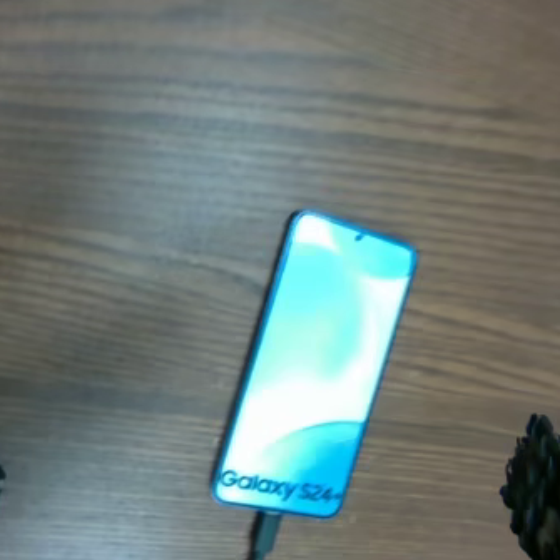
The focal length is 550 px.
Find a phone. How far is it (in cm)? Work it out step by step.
Position in the image: (346, 268)
Edge pixels: (271, 511), (357, 227)
Span in pixels = √((357 - 271)² + (511 - 227)²) = 297 px
True span ≈ 15.7 cm
Distance from the camera = focal length × true span / span in pixels = 550 × 15.7 / 297 = 29.1 cm
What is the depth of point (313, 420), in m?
0.290
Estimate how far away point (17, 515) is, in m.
0.258
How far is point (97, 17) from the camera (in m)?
0.247
